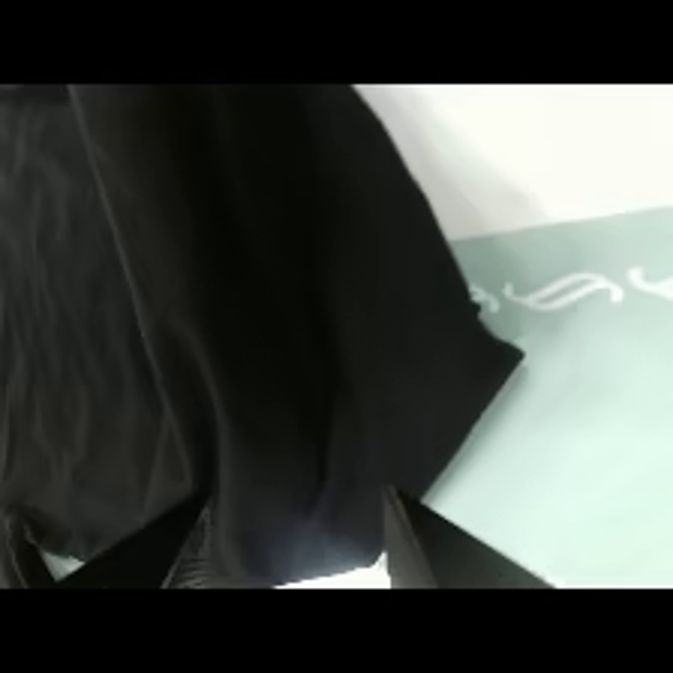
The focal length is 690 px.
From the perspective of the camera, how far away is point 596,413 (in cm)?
19.5

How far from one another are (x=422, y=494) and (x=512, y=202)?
101mm

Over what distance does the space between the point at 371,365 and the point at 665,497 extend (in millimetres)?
92

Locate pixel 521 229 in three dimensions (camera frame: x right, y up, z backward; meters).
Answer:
(0.066, 0.041, -0.197)

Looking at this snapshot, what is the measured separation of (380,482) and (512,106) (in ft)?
0.411

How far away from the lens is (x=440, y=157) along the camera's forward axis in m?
0.209

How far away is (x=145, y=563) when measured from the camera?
0.140 m

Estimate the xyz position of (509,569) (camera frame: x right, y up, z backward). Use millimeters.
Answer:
(44, -40, -141)

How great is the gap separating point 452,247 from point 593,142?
0.161ft

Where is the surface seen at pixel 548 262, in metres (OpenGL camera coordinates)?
(0.072, 0.031, -0.194)

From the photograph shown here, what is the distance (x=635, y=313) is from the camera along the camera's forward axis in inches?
7.15

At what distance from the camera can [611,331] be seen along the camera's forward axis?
187mm

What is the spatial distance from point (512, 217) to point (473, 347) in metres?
0.040

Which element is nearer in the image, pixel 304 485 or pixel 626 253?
pixel 626 253

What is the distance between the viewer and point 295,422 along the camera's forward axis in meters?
0.235

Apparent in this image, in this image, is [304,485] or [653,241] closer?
[653,241]

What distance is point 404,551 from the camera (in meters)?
0.175

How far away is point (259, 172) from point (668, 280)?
0.123 metres

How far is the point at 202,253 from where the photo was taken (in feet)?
0.753

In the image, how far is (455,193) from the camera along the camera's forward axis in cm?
20.9

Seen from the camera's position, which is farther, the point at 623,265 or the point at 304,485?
the point at 304,485
